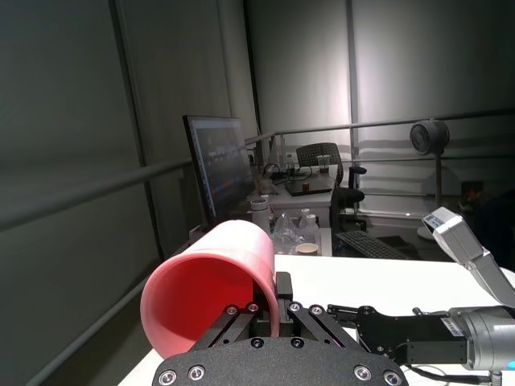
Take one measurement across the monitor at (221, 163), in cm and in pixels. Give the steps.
Real size ~ 36.1 cm
Edge pixels: (211, 118), (232, 209)
Size in the image = sqrt((232 - 211)**2 + (209 - 118)**2) = 93 px
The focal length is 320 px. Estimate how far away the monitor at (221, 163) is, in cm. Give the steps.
Depth = focal length * real size / size in the image = 320 * 36.1 / 93 = 124.2 cm
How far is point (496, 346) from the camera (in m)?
0.276
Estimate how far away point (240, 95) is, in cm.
291.3
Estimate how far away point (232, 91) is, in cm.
270.9
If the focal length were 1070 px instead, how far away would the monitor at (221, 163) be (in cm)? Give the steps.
Depth = focal length * real size / size in the image = 1070 * 36.1 / 93 = 415.3 cm
